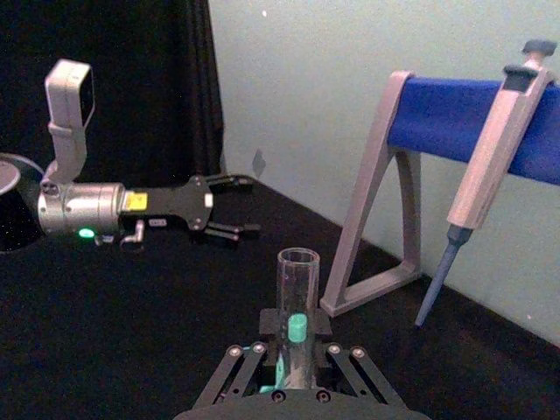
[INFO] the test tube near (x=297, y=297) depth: 14 centimetres
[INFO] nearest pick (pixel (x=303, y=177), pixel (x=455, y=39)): Pixel (x=455, y=39)
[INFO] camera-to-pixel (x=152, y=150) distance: 95 centimetres
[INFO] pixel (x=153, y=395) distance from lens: 31 centimetres
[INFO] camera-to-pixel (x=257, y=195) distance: 78 centimetres
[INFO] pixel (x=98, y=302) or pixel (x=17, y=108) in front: Pixel (x=98, y=302)
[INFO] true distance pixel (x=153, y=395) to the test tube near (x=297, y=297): 25 centimetres
